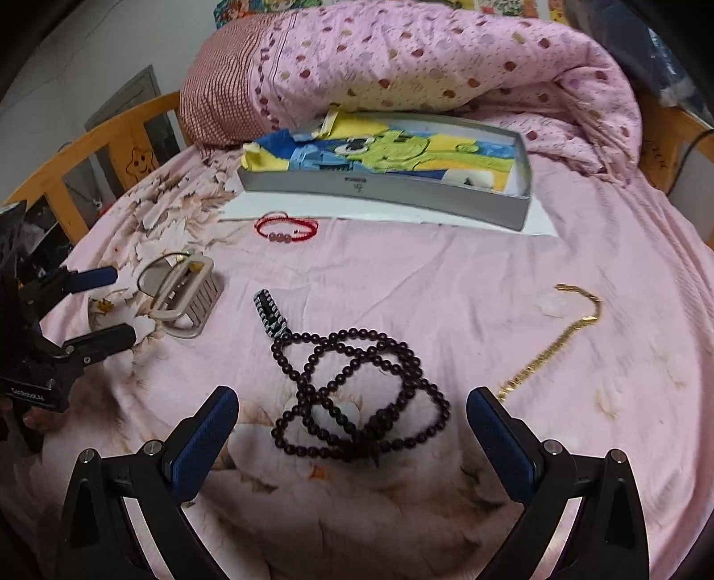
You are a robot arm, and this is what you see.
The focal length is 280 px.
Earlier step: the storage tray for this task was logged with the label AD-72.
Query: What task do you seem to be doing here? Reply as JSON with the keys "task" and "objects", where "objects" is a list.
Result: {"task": "picking up small accessories laid out on a bed, possibly to put them in the box", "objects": ["dark bead strand", "red bracelet", "gold-coloured chain", "hair claw clip"]}
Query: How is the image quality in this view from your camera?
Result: The scene is lit well enough to make things out, but the picture is slightly soft, with wide-angle distortion and dark corners.
Query: Could you estimate how far the grey box at <388, 196> is from the camera in metres? Just the number.
Result: 0.245
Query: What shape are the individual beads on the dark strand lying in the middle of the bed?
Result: Round, like small balls
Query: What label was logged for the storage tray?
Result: AD-72
